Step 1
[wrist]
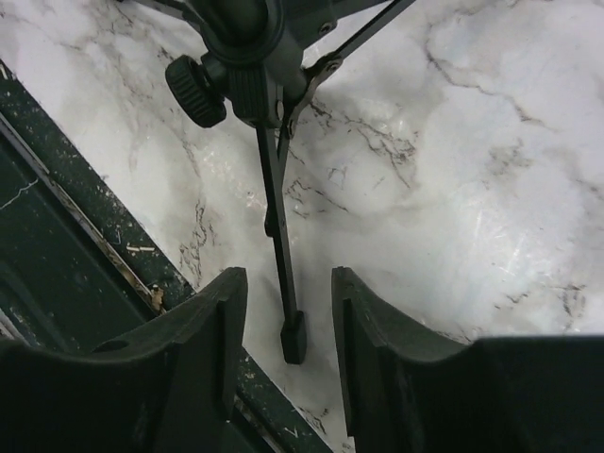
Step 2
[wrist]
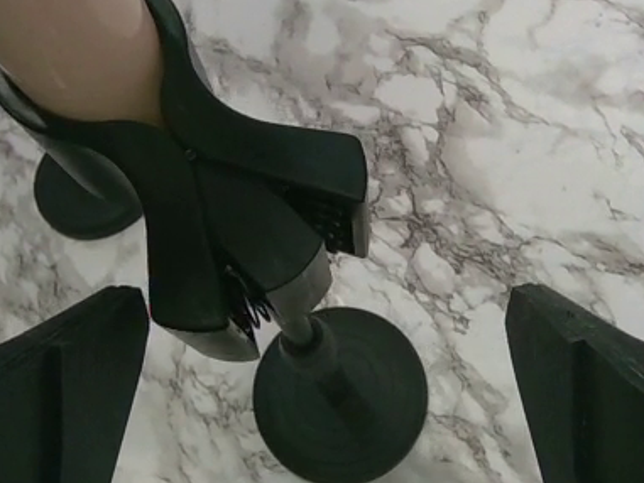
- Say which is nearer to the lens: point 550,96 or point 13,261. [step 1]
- point 550,96
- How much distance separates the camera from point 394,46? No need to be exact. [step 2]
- 54 cm
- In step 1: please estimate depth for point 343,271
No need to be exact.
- 14 cm
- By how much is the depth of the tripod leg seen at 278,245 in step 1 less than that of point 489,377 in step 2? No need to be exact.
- 28 cm
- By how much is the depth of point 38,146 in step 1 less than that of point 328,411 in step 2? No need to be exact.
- 22 cm
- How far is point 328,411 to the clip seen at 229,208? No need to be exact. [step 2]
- 30 cm
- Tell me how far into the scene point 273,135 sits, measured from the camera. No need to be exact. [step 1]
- 12 cm
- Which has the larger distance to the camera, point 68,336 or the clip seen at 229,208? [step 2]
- the clip seen at 229,208
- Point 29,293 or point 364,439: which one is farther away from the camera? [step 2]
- point 29,293
